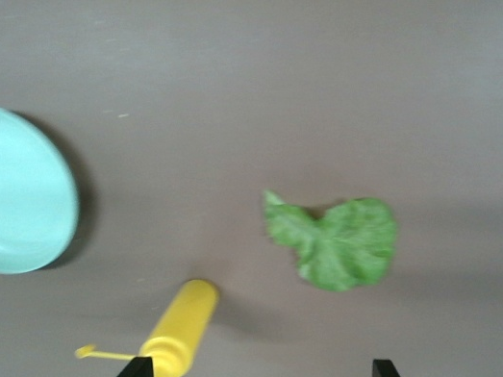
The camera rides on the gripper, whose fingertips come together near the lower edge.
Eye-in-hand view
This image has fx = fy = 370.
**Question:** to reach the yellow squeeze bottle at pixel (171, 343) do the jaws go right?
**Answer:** No.

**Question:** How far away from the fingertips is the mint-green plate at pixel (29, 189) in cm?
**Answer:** 43.1

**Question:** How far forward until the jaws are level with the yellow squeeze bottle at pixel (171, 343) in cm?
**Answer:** 17.8

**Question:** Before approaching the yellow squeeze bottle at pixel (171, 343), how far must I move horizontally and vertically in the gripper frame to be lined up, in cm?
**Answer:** 9.9 to the left; 6.5 down

